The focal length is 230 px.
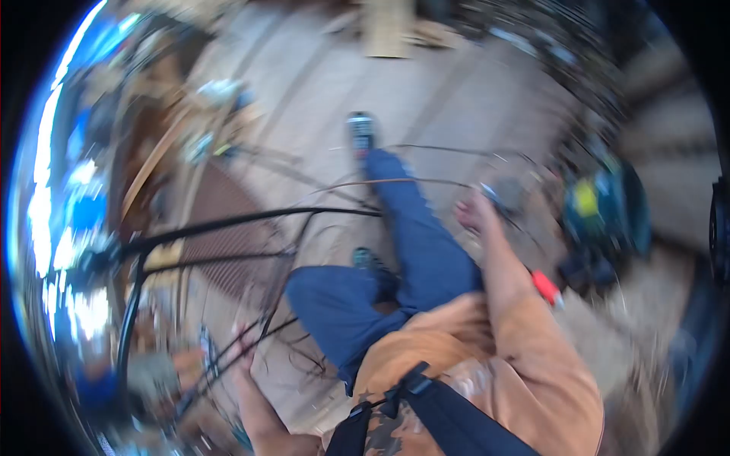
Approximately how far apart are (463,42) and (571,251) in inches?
35.99

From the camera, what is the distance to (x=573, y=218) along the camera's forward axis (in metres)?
0.620

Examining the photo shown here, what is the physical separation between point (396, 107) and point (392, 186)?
38.3 centimetres

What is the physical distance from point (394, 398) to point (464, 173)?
2.389 feet

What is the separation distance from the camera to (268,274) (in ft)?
1.628

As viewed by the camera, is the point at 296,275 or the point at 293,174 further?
the point at 293,174

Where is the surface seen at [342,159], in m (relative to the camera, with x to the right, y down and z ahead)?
(-0.111, -0.282, 0.832)

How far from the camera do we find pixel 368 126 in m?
0.814

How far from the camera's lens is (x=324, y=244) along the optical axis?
3.202 ft

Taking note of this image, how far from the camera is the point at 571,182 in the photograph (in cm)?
71.6

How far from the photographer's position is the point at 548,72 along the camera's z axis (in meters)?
0.562

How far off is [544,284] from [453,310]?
0.473m

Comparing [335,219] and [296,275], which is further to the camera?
[335,219]

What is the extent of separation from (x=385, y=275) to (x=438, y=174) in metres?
0.390

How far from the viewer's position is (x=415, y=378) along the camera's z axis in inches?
10.81

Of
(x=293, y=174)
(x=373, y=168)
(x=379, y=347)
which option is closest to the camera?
(x=379, y=347)

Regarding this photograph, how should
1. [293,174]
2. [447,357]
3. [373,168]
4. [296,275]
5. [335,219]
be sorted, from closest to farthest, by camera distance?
[447,357], [296,275], [373,168], [293,174], [335,219]

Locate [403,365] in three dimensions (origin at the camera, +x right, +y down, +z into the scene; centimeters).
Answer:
(4.7, 19.4, 30.8)

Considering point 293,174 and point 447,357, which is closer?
point 447,357

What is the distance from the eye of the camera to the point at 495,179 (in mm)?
745

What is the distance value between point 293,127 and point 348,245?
605mm

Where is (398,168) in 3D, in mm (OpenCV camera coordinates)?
(84, -212, 712)

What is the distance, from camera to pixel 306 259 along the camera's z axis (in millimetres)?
1014
